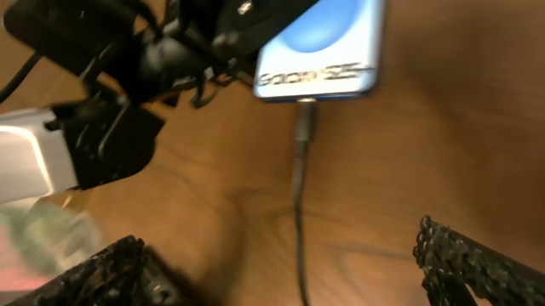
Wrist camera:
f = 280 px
Q1. lateral delta fingertips to the phone
(Unit: millimeters) Answer in JSON. Positive means left.
A1. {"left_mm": -27}

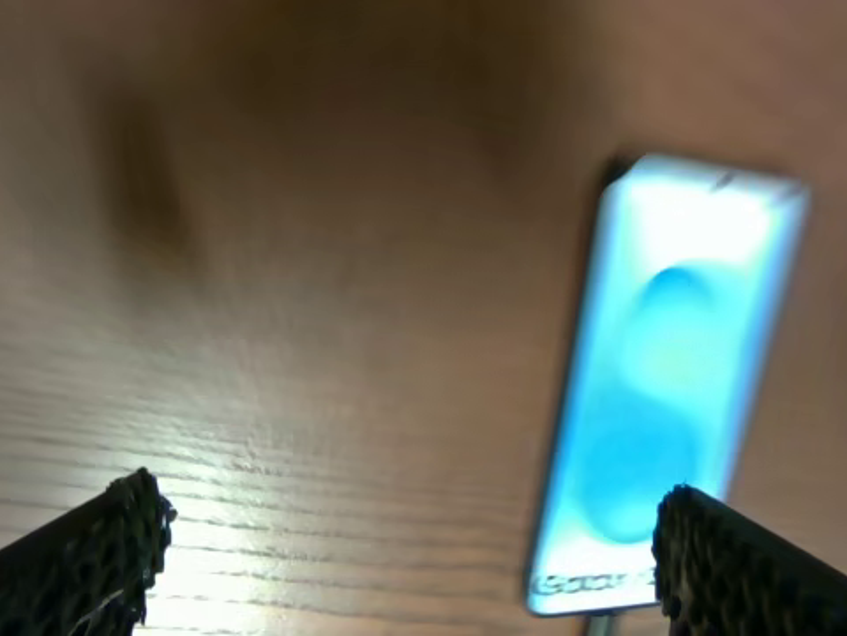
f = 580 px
Q2. lateral delta fingertips to the phone
(Unit: millimeters) Answer in JSON. Positive means left.
A2. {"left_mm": -94}

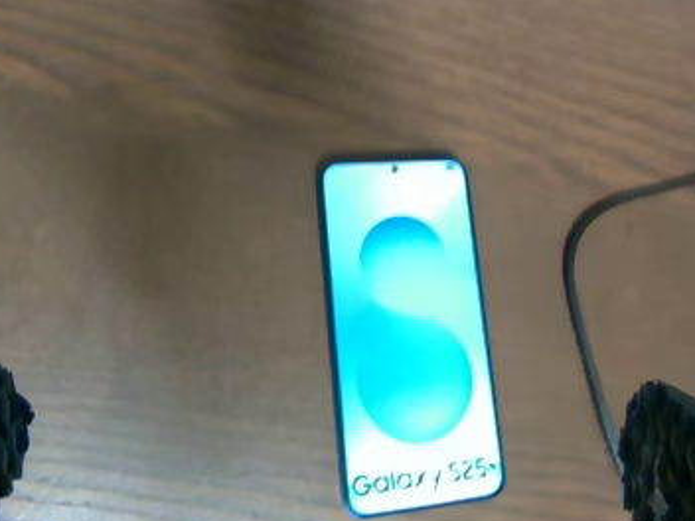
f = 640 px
Q3. lateral delta fingertips to the phone
(Unit: millimeters) Answer in JSON. Use signs: + is left.
A3. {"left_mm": -41}

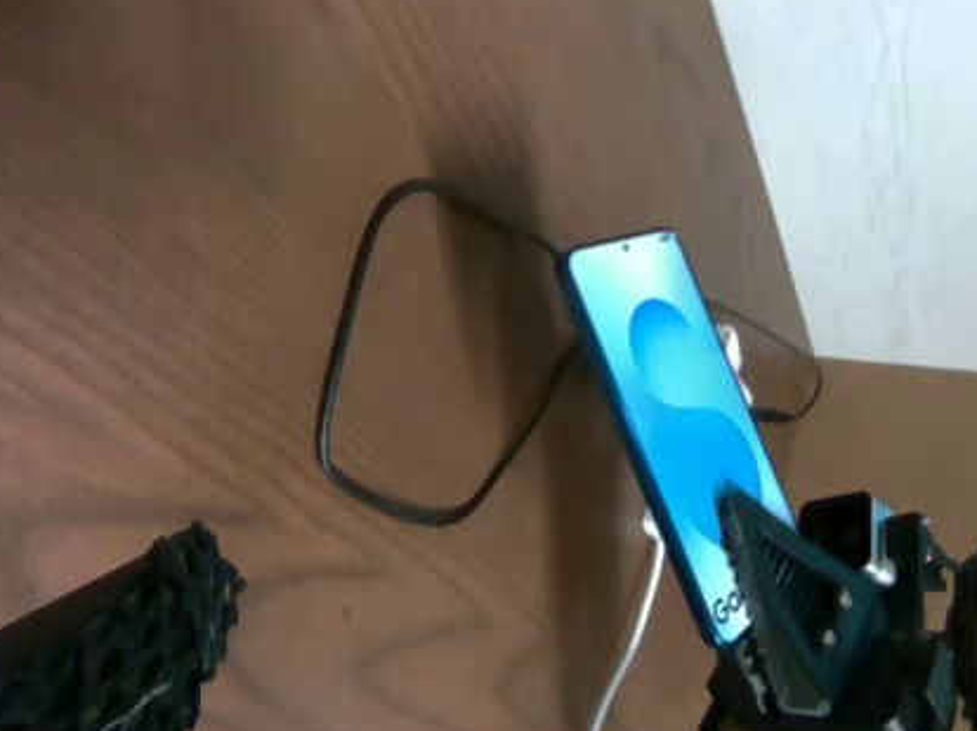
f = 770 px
Q4. lateral delta fingertips to the phone
(Unit: millimeters) Answer in JSON. Count left as positive.
A4. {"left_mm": -18}

